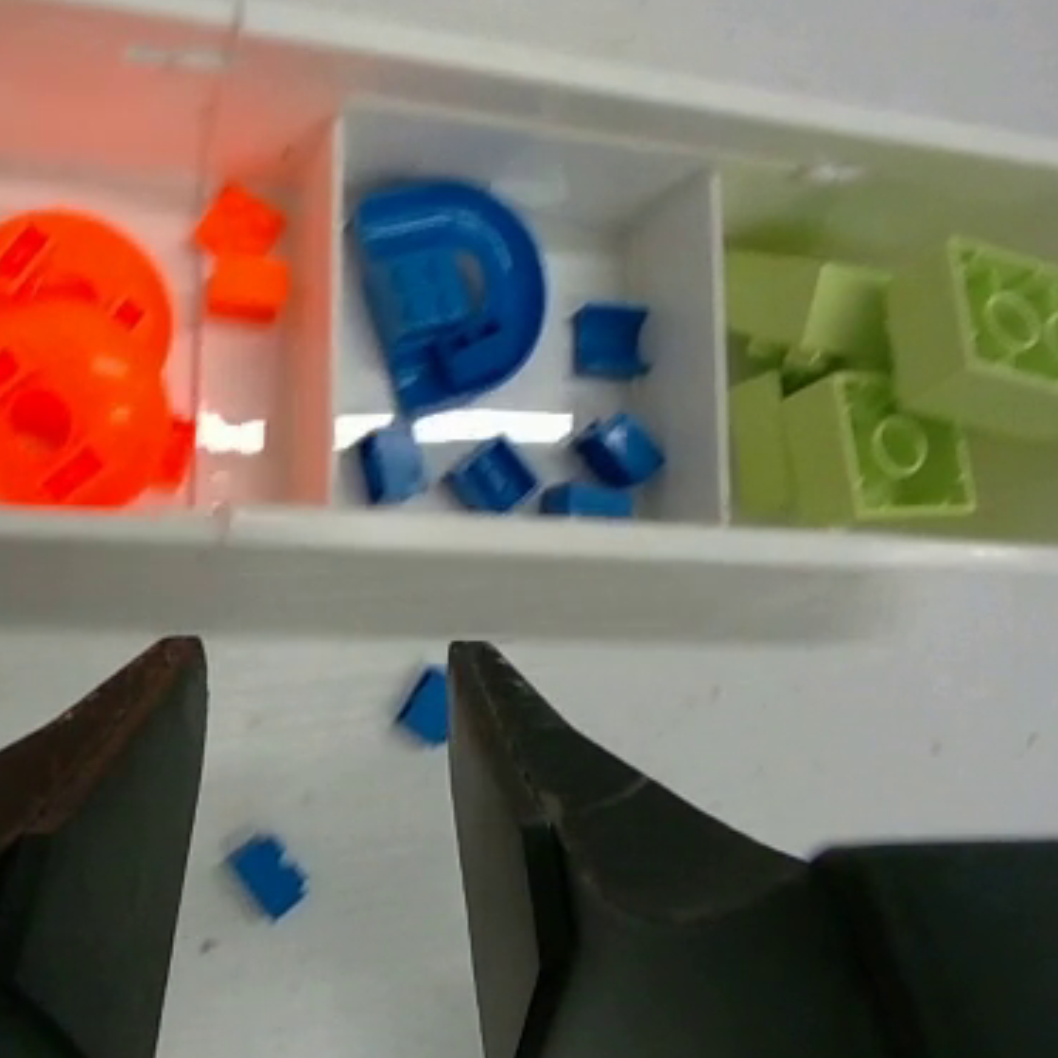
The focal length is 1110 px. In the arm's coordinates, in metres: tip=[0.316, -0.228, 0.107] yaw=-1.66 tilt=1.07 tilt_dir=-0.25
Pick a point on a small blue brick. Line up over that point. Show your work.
Small blue brick: pixel (259, 866)
Spot straight below the gripper: (235, 689)
Offset right in the picture ~ 0.004 m
Offset up in the picture ~ -0.038 m
Picture right, in the arm's axes = (cos(yaw), sin(yaw)) = (cos(-1.66), sin(-1.66)) = (-0.089, -0.996)
Picture up, in the arm's axes = (-sin(yaw), cos(yaw)) = (0.996, -0.089)
Move = offset right * picture right + offset up * picture up = 0.004 * (-0.089, -0.996) + (-0.038) * (0.996, -0.089) = (-0.038, -0.001) m
New position = tip + move = (0.316, -0.228) + (-0.038, -0.001) = (0.278, -0.229) m
Length of the move = sqrt((-0.038)**2 + (-0.001)**2) = 0.038 m
Lined up already (within 0.02 m)? 0.038 >= 0.02, so no
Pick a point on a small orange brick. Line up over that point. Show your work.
Small orange brick: pixel (248, 287)
Spot straight below the gripper: (235, 689)
Offset right in the picture ~ -0.002 m
Offset up in the picture ~ 0.084 m
Picture right, in the arm's axes = (cos(yaw), sin(yaw)) = (cos(-1.66), sin(-1.66)) = (-0.089, -0.996)
Picture up, in the arm's axes = (-sin(yaw), cos(yaw)) = (0.996, -0.089)
Move = offset right * picture right + offset up * picture up = -0.002 * (-0.089, -0.996) + 0.084 * (0.996, -0.089) = (0.084, -0.005) m
New position = tip + move = (0.316, -0.228) + (0.084, -0.005) = (0.400, -0.233) m
Length of the move = sqrt(0.084**2 + (-0.005)**2) = 0.084 m
Lined up already (within 0.02 m)? 0.084 >= 0.02, so no
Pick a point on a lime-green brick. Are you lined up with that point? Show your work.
Lime-green brick: pixel (1016, 344)
Spot straight below the gripper: (235, 689)
Offset right in the picture ~ 0.148 m
Offset up in the picture ~ 0.066 m
Picture right, in the arm's axes = (cos(yaw), sin(yaw)) = (cos(-1.66), sin(-1.66)) = (-0.089, -0.996)
Picture up, in the arm's axes = (-sin(yaw), cos(yaw)) = (0.996, -0.089)
Move = offset right * picture right + offset up * picture up = 0.148 * (-0.089, -0.996) + 0.066 * (0.996, -0.089) = (0.053, -0.153) m
New position = tip + move = (0.316, -0.228) + (0.053, -0.153) = (0.369, -0.381) m
Length of the move = sqrt(0.053**2 + (-0.153)**2) = 0.162 m
Lined up (within 0.02 m)? 0.162 >= 0.02, so no
